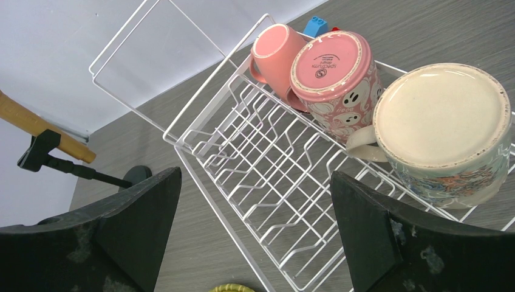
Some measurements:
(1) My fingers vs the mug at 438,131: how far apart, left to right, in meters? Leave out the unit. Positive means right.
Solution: +0.115
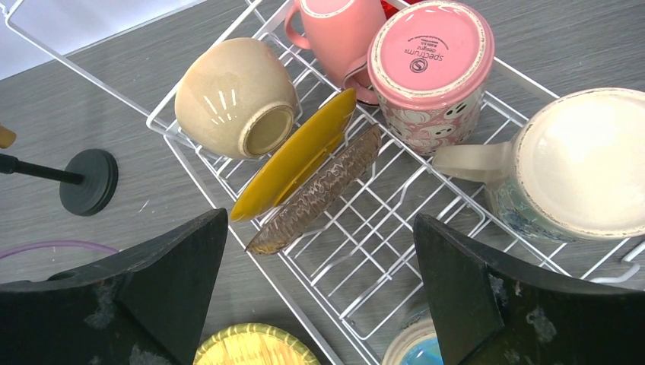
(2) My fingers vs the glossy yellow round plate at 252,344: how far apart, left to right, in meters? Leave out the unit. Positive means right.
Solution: -0.073
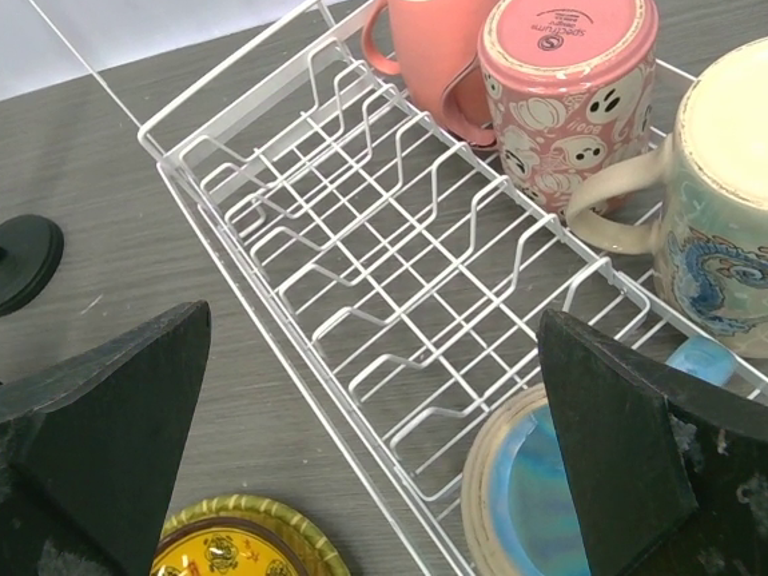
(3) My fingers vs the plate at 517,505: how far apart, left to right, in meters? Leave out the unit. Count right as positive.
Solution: +0.047
